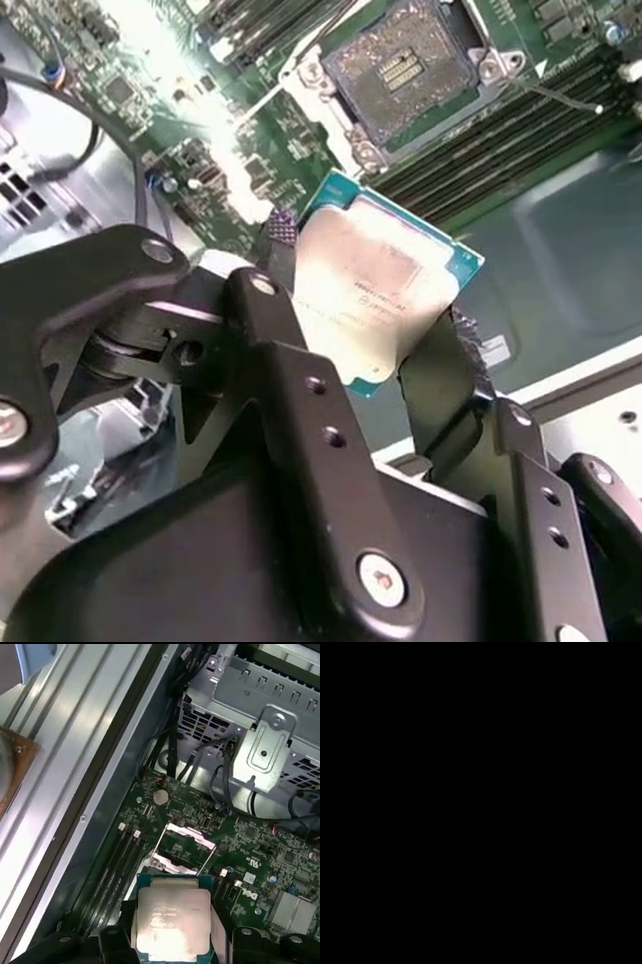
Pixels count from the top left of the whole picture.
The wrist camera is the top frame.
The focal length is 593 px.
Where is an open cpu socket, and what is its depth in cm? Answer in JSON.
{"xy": [410, 61], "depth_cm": 28.0}
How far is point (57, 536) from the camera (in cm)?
6.6
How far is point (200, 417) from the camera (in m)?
0.107
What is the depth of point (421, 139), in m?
0.301
